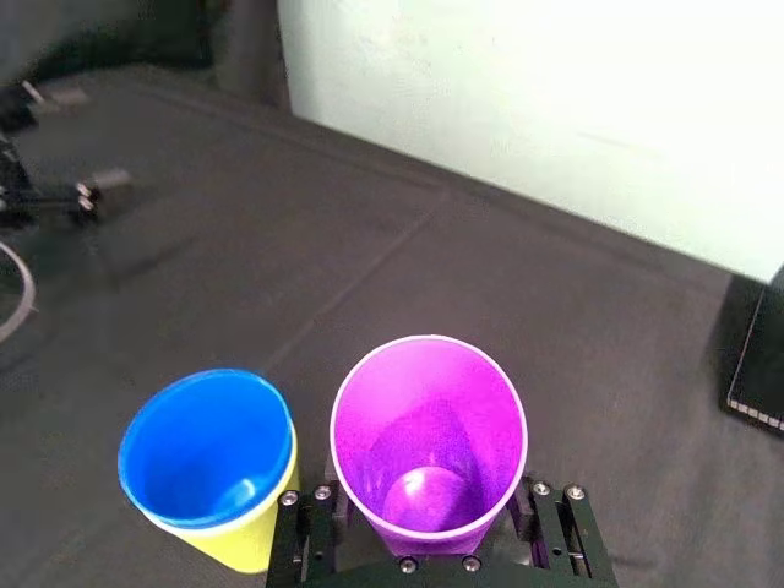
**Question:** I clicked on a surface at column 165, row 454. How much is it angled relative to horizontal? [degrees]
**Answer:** 79

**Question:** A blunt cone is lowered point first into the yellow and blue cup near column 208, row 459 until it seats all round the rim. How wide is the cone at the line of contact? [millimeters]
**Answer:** 59

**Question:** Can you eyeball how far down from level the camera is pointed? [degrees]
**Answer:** 44

